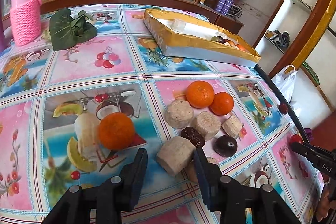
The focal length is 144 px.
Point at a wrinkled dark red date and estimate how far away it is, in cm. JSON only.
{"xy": [193, 137], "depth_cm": 13.7}
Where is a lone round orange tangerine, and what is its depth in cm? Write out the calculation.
Pixel: (116, 131)
Opposite edges: (110, 113), (122, 149)
Apparent span = sqrt((122 - 110)^2 + (149 - 113)^2) = 38 px
Actual span ≈ 3.2 cm
Distance from the camera = focal length * actual span / apparent span = 144 * 3.2 / 38 = 12.1 cm
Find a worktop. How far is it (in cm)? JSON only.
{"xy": [81, 69], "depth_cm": 16.8}
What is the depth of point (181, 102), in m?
0.154
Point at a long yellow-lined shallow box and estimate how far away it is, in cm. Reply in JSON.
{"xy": [195, 42], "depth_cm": 22.2}
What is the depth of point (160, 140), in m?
0.144
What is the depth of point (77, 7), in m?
0.277
